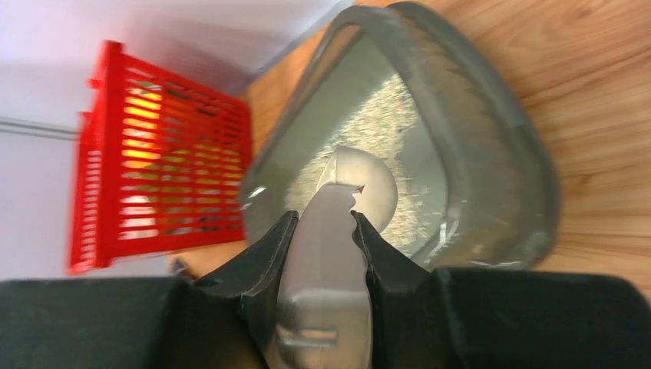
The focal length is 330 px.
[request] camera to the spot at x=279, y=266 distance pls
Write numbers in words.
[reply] nine centimetres
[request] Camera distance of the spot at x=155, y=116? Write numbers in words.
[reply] forty-nine centimetres
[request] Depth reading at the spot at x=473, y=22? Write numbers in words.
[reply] thirty centimetres
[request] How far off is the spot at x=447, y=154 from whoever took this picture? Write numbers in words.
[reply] nineteen centimetres
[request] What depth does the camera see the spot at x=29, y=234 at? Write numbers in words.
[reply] eighty-two centimetres
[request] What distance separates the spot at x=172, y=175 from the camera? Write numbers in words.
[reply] forty-eight centimetres
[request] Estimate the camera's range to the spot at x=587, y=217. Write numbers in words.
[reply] twenty-three centimetres
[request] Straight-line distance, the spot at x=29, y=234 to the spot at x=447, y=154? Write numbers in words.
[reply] one hundred three centimetres
